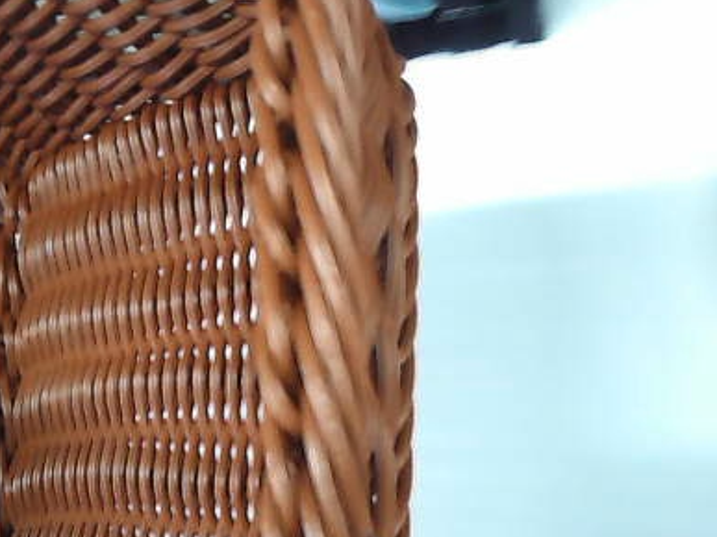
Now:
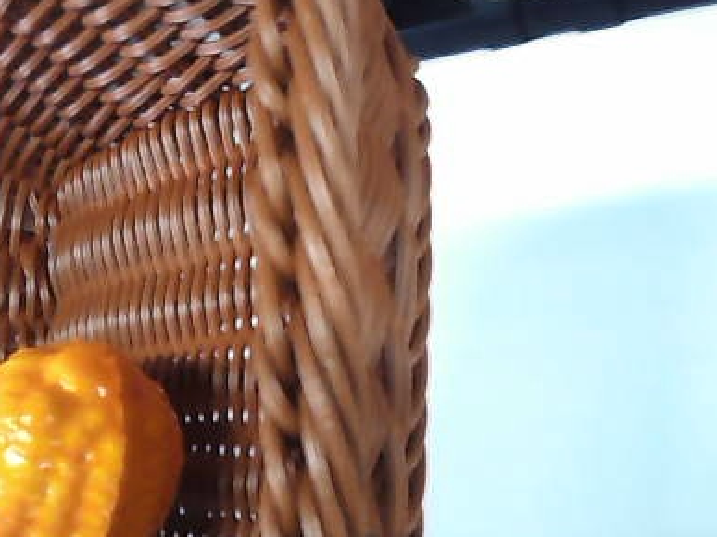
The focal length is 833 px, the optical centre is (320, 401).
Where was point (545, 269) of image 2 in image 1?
hidden
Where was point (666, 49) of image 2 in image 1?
hidden
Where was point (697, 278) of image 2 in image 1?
hidden
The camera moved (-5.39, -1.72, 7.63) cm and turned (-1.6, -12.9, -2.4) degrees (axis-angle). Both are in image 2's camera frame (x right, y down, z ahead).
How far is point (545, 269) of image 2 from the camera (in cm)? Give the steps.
Match in image 1: hidden, so can't triangulate
Depth ≈ 37.7 cm
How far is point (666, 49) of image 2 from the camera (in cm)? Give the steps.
Match in image 1: hidden, so can't triangulate
Depth ≈ 39.5 cm
